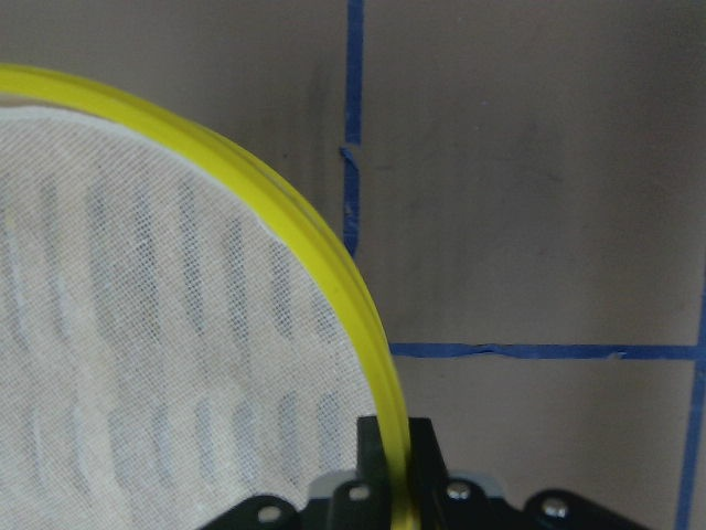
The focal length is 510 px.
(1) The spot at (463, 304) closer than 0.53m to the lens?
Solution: yes
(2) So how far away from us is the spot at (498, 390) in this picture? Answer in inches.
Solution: Looks like 13.5in.
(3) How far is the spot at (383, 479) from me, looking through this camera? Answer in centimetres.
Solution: That's 12.3cm.
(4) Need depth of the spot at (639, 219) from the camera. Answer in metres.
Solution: Somewhere near 0.328m.
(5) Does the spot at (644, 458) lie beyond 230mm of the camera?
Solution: yes
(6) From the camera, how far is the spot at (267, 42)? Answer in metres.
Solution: I'd estimate 0.315m.
